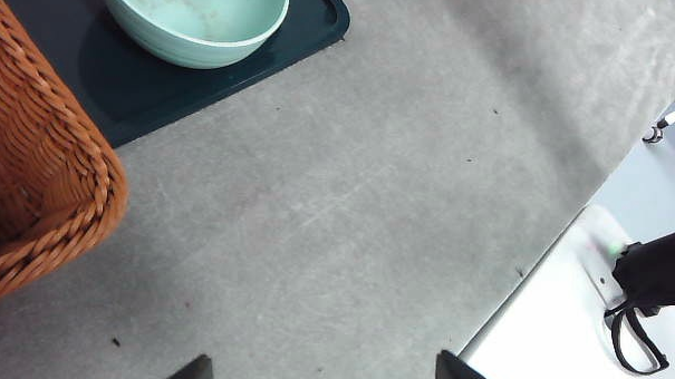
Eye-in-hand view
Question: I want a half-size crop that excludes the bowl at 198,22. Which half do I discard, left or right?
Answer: Left

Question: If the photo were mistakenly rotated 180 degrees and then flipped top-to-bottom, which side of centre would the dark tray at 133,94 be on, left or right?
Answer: Right

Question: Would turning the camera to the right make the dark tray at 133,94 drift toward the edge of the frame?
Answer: Yes

